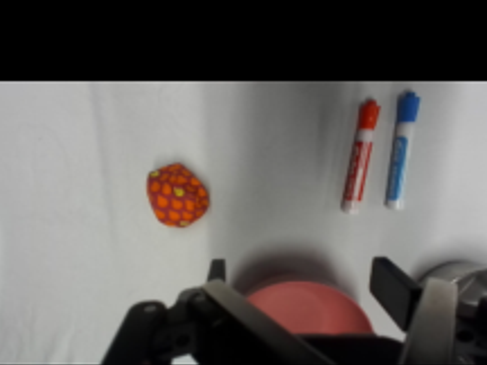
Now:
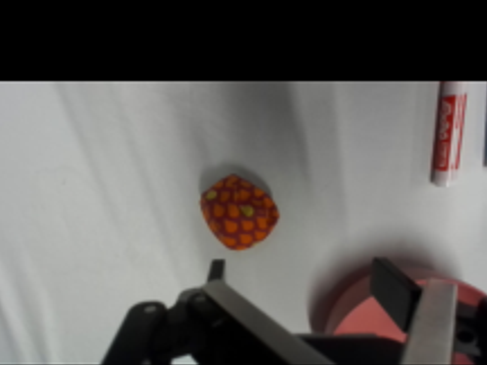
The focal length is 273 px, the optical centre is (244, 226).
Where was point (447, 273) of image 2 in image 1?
[346, 290]
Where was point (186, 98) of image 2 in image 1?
[155, 94]
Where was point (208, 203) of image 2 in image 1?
[150, 180]
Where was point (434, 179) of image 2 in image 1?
[343, 206]
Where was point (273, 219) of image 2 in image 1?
[203, 207]
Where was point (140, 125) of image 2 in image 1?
[114, 106]
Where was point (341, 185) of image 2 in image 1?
[268, 194]
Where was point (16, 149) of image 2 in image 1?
[5, 102]
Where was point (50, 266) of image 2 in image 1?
[8, 209]
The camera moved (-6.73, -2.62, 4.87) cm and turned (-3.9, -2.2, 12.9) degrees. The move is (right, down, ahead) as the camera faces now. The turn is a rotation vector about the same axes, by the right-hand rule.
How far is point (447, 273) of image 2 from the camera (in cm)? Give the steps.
Same point in image 1: (346, 290)
Lens distortion: small
Without the rotation = (346, 290) rotated by (3.9, 2.2, -12.9) degrees = (367, 246)
Disparity in x = 367 - 447 = -80 px
Pixels from centre = 367 - 244 = 123 px
Depth = (focal length · move right - pixels from centre · move ahead) / disparity = (273 · (-6.73) - 123 · 4.87) / (-80) = (-1837.29 - 599.01) / (-80) = -2436.3 / (-80) = 30.5 cm
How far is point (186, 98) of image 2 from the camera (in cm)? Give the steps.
Same point in image 1: (155, 94)
Lens distortion: small
Without the rotation = (155, 94) rotated by (3.9, 2.2, -12.9) degrees = (134, 95)
Disparity in x = 134 - 186 = -52 px
Pixels from centre = 134 - 244 = -110 px
Depth = (focal length · move right - pixels from centre · move ahead) / disparity = (273 · (-6.73) - (-110) · 4.87) / (-52) = (-1837.29 - (-535.7)) / (-52) = -1301.59 / (-52) = 25.0 cm
